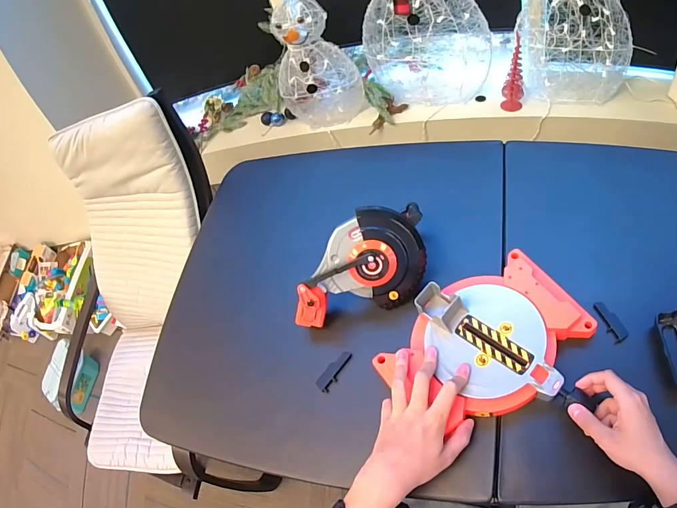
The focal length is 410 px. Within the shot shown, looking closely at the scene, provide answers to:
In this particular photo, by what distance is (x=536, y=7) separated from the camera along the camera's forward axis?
101.1cm

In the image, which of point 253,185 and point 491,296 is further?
point 253,185

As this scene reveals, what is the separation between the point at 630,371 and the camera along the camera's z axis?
40.4 centimetres

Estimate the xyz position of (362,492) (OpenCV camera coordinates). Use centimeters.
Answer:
(1.1, 24.0, 37.3)

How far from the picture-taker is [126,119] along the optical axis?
804 millimetres

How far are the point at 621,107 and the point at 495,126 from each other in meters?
0.450

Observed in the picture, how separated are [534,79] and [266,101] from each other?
3.129 feet

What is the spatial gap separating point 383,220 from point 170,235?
663 mm

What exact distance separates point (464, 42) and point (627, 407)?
1.138 m

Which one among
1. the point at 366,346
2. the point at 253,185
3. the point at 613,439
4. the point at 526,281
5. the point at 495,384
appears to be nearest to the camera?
the point at 613,439

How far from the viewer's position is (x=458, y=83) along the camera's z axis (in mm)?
1241

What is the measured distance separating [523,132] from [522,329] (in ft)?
3.281

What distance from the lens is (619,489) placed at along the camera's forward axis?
0.339 m

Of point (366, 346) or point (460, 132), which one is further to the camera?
point (460, 132)

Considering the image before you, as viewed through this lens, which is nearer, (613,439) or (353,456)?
(613,439)

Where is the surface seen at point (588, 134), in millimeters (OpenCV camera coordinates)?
(799, -418, 1149)

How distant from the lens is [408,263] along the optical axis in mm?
538

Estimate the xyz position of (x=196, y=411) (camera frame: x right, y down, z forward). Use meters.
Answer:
(-0.236, 0.233, 0.590)

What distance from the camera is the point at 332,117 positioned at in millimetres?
1361

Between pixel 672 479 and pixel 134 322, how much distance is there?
128.1 centimetres

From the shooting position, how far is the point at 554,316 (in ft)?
1.460

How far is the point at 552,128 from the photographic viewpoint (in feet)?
3.914

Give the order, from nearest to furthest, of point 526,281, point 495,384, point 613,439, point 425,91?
point 613,439, point 495,384, point 526,281, point 425,91
